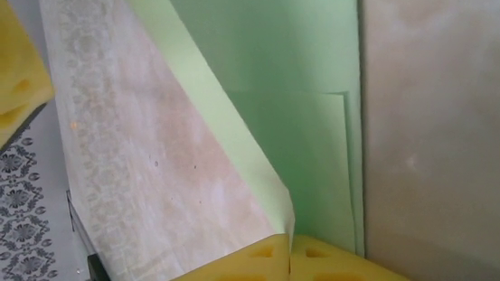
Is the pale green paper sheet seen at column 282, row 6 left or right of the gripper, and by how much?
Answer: Left by 0.1 inches
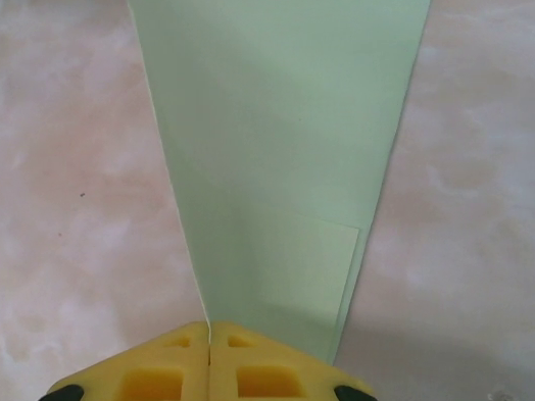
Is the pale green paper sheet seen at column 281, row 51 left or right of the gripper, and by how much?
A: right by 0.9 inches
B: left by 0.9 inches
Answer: A
